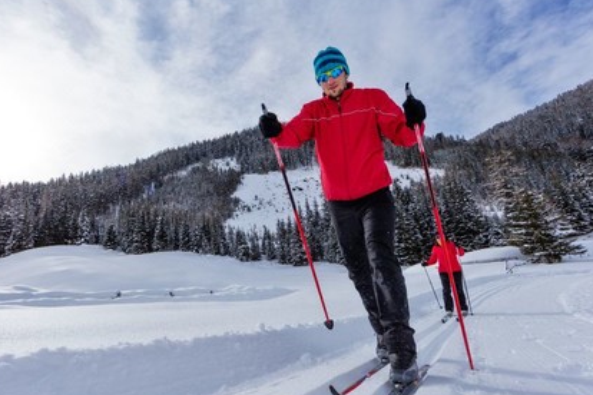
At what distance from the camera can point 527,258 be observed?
103 feet

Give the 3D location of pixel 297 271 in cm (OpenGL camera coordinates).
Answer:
(-3, -772, -4045)

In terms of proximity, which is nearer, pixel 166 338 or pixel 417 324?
pixel 166 338

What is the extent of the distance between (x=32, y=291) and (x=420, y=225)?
37.5 metres

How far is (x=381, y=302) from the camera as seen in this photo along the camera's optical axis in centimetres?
271

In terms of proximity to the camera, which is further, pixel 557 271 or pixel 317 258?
pixel 317 258

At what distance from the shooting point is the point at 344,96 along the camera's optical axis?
330 centimetres

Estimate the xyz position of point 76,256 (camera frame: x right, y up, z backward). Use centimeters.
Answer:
(-2136, -575, -3538)

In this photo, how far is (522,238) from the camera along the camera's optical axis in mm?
31595

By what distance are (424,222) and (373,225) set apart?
4300 cm

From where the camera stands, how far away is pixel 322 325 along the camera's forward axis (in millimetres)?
4515

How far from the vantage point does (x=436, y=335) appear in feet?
14.8

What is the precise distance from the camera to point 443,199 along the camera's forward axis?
4677 centimetres

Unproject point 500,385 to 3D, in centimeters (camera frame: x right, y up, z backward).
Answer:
(107, -100, -215)

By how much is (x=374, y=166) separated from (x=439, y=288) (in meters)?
14.3

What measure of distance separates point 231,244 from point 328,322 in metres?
68.1

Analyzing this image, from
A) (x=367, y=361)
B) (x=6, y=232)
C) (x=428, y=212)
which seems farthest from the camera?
(x=6, y=232)

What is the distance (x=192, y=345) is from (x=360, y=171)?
1.89 m

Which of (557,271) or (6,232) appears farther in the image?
(6,232)

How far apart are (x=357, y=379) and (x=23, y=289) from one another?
56.9 feet

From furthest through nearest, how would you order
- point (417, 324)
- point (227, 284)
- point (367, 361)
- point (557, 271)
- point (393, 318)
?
point (227, 284) → point (557, 271) → point (417, 324) → point (367, 361) → point (393, 318)

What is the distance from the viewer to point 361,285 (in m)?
3.27

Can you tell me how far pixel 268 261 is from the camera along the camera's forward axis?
206 ft
